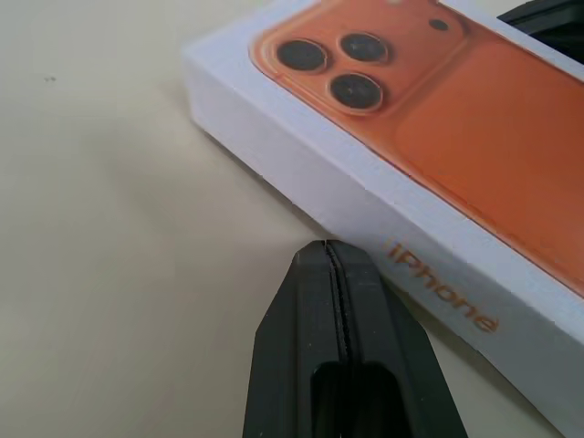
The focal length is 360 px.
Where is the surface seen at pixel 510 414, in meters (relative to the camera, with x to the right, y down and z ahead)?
(0.055, 0.049, 0.090)

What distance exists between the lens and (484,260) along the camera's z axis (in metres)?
0.072

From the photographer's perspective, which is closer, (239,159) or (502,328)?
(502,328)

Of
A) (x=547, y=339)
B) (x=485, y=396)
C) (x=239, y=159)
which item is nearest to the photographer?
(x=547, y=339)

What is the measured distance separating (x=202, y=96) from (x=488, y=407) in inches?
4.47

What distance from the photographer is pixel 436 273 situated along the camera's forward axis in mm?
79

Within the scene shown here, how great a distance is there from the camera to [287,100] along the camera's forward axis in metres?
0.091

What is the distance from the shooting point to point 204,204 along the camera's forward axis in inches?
4.14

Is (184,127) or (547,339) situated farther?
(184,127)

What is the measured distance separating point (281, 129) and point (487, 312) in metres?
0.063

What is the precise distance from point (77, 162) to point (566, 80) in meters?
0.146

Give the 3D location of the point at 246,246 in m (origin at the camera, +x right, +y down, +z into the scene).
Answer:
(-0.013, 0.007, 0.101)

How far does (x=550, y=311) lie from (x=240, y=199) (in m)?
0.081

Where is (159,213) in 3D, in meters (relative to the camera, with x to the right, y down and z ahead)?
(-0.037, -0.002, 0.100)

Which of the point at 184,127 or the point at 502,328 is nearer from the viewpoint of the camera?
the point at 502,328

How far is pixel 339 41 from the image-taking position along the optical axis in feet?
0.343

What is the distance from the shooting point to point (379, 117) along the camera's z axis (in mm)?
90

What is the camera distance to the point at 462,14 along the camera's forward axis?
0.382ft

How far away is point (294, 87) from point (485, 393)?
9.4 centimetres

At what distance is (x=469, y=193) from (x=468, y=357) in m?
0.045

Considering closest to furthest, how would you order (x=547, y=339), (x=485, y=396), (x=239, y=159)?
(x=547, y=339) → (x=485, y=396) → (x=239, y=159)

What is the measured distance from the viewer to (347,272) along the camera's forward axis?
2.91 inches

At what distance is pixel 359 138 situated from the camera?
8.5cm
